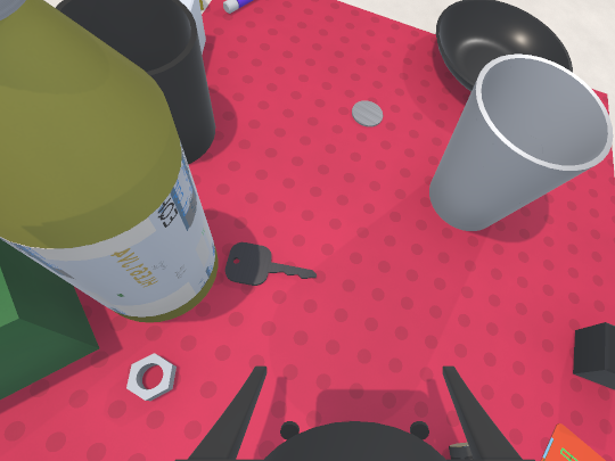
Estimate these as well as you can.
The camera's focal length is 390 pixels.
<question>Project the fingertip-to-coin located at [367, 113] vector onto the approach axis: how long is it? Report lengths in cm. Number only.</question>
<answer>16.5</answer>
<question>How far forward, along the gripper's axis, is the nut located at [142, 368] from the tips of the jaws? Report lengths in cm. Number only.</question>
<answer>2.6</answer>
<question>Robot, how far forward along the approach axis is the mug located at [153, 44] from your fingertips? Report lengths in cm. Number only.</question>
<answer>10.9</answer>
